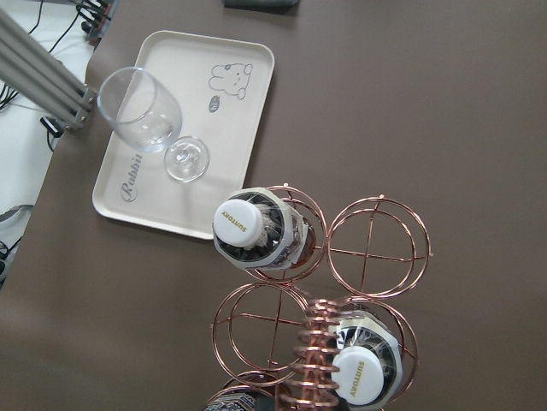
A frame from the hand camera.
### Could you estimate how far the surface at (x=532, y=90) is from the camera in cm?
approx. 56.2 centimeters

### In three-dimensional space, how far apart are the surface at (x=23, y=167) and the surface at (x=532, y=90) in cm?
approx. 86.0 centimeters

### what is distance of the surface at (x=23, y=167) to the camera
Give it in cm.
approx. 74.2 centimeters

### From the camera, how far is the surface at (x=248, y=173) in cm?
approx. 58.6 centimeters

